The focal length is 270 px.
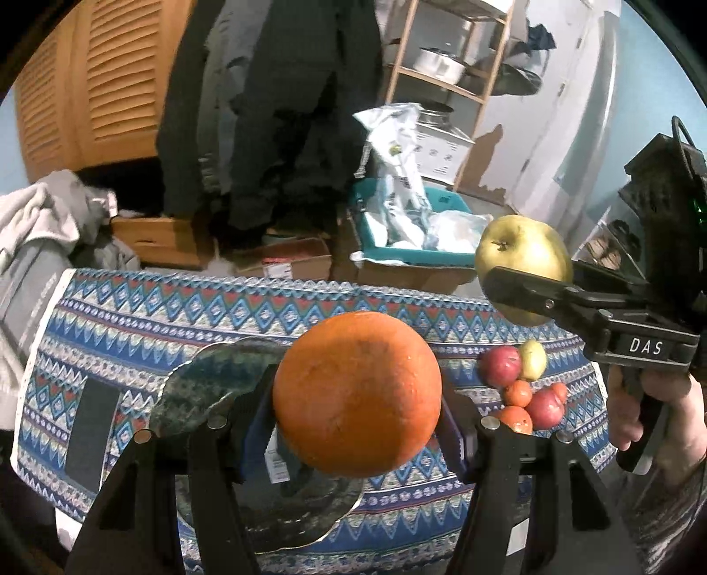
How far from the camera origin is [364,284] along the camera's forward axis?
0.627 m

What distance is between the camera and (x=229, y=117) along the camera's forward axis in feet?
1.254

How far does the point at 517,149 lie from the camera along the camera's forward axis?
138.7 centimetres

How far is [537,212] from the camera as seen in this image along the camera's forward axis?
1509 mm

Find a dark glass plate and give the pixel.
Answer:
(207, 380)

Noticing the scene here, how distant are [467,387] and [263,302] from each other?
33.3 cm

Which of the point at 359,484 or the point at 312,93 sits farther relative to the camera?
the point at 312,93

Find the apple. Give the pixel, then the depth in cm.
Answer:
[523,254], 12.0 cm

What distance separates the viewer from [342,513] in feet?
0.633

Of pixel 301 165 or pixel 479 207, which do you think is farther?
pixel 479 207

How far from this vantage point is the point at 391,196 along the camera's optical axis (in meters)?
0.575

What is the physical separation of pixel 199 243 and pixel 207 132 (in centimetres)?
41.9

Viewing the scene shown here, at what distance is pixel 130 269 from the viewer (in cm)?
65.7

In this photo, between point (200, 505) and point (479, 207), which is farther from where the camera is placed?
point (479, 207)

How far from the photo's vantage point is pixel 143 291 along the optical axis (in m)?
0.327

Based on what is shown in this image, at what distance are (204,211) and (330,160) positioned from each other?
43.2cm

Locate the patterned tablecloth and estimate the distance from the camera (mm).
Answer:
(132, 319), 307 mm

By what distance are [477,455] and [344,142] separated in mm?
583

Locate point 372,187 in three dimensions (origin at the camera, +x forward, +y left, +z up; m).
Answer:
(0.646, -0.053, 0.280)

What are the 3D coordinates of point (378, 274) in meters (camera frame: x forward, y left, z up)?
(0.603, -0.060, 0.053)
